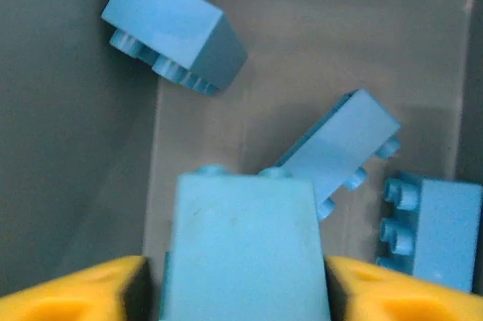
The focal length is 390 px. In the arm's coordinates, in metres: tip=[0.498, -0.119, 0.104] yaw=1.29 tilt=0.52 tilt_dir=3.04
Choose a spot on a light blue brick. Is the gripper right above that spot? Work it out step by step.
Light blue brick: at (357, 131)
Spot straight below the gripper: (234, 277)
Gap right in the image ≈ 0.039 m
Gap up in the image ≈ 0.036 m
Image right, in the arm's axes = (cos(yaw), sin(yaw)) = (cos(1.29), sin(1.29)) = (0.277, 0.961)
Image up, in the arm's axes = (-sin(yaw), cos(yaw)) = (-0.961, 0.277)
Move = gap right * image right + gap up * image up = 0.039 * (0.277, 0.961) + 0.036 * (-0.961, 0.277) = (-0.024, 0.047) m
Target = tip + move = (0.498, -0.119) + (-0.024, 0.047) = (0.474, -0.072) m
Distance to move = sqrt((-0.024)^2 + 0.047^2) = 0.053 m
Lined up (within 0.02 m)? 0.053 >= 0.02, so no
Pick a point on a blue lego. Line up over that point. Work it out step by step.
Blue lego: at (168, 29)
Spot straight below the gripper: (234, 277)
Gap right in the image ≈ -0.018 m
Gap up in the image ≈ 0.063 m
Image right, in the arm's axes = (cos(yaw), sin(yaw)) = (cos(1.29), sin(1.29)) = (0.277, 0.961)
Image up, in the arm's axes = (-sin(yaw), cos(yaw)) = (-0.961, 0.277)
Move = gap right * image right + gap up * image up = -0.018 * (0.277, 0.961) + 0.063 * (-0.961, 0.277) = (-0.066, 0.000) m
Target = tip + move = (0.498, -0.119) + (-0.066, 0.000) = (0.432, -0.119) m
Distance to move = sqrt((-0.066)^2 + 0.000^2) = 0.066 m
Lined up before the move (within 0.02 m)? 0.066 >= 0.02, so no
